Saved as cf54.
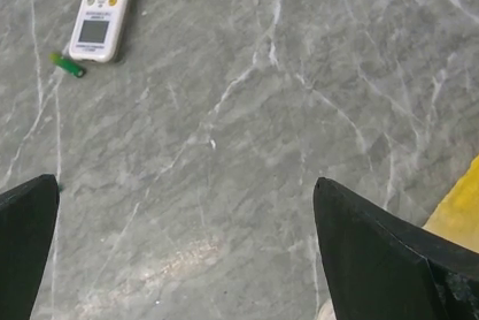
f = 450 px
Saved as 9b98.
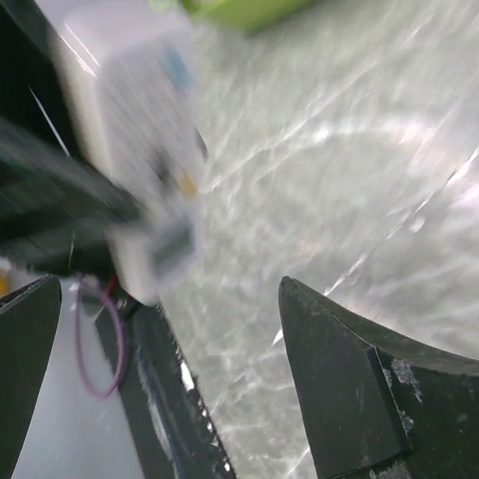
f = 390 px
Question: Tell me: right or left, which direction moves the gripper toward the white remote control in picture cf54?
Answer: left

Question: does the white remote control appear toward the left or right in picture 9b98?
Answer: left

